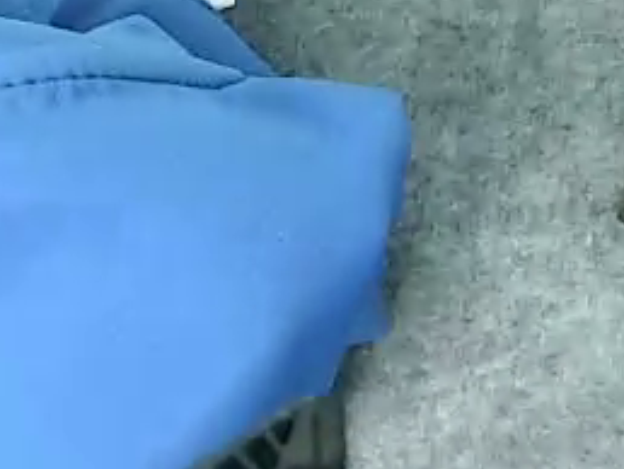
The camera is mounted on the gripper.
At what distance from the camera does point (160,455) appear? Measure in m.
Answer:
0.158
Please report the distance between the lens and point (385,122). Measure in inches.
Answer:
6.6
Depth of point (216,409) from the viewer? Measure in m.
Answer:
0.158
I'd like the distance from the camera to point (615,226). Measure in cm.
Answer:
24.8
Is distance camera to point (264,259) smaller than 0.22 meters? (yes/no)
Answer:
Yes.
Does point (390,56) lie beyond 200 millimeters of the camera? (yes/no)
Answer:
Yes.
